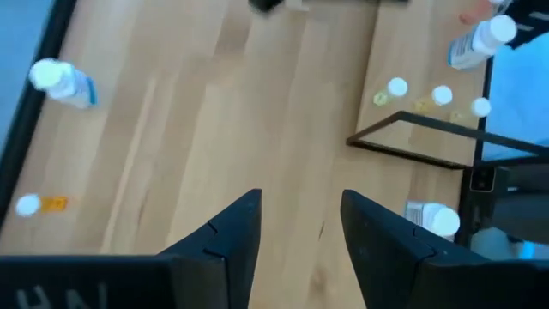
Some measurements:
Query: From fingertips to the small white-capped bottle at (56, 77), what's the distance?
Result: 41.2 cm
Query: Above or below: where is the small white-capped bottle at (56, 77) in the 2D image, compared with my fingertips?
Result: above
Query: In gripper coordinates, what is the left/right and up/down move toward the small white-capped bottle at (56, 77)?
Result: left 30.2 cm, up 3.0 cm
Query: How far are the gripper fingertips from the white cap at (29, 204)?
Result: 41.9 cm
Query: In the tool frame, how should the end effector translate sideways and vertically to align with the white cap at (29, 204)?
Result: left 33.5 cm, down 12.6 cm
